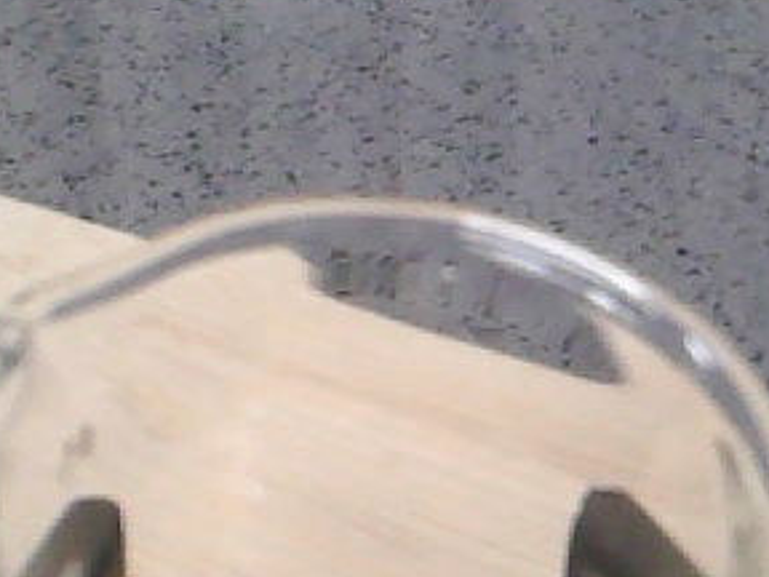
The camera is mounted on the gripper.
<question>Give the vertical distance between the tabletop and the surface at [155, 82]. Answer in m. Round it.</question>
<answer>0.00 m</answer>
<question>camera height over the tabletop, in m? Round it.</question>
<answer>0.13 m</answer>
